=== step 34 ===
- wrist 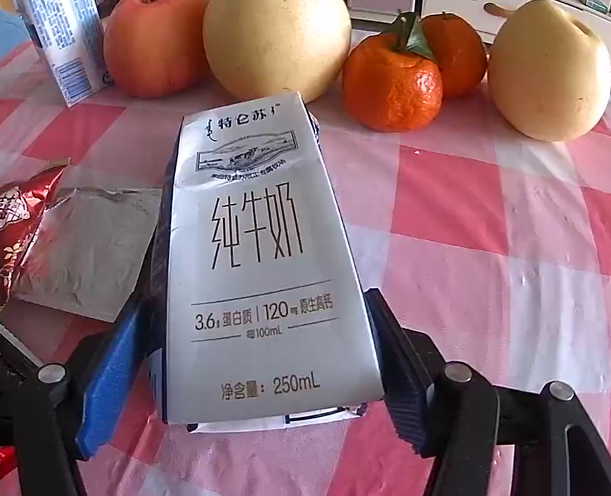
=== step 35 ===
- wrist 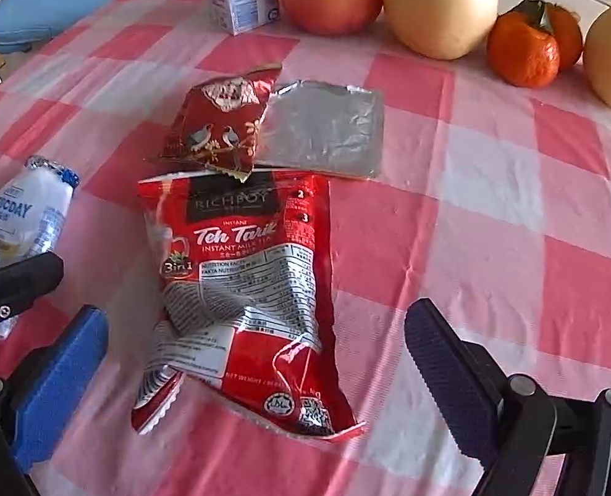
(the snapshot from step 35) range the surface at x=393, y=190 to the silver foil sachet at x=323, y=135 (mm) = 41
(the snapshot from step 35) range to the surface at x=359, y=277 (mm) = 144
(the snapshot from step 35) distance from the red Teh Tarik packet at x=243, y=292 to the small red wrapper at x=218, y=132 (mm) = 78
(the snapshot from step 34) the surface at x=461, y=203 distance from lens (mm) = 162
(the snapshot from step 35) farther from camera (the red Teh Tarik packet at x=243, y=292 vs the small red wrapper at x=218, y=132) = small red wrapper
